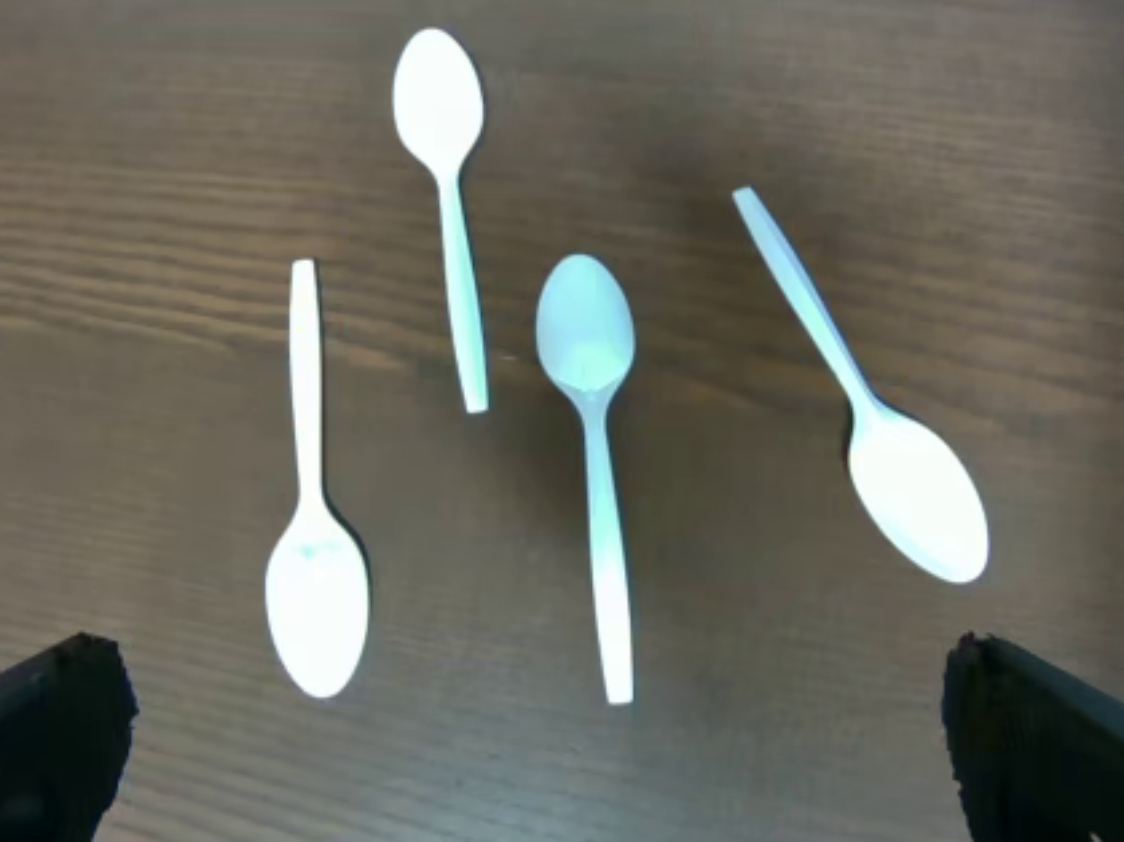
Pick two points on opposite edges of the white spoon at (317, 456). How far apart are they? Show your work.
Physical size ≈ 15.6 cm
Edges: (317, 290), (317, 695)
Apparent size = 695 − 290 = 405 px
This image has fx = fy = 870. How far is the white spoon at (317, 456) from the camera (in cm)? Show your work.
Distance from the camera = focal length × physical size ÷ apparent size = 870 × 15.6 ÷ 405 = 33.5 cm
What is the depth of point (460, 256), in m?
0.354
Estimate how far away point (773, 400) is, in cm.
32.4
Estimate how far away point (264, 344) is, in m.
0.352
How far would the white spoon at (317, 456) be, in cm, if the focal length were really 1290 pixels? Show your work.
Distance from the camera = focal length × physical size ÷ apparent size = 1290 × 15.6 ÷ 405 = 49.7 cm
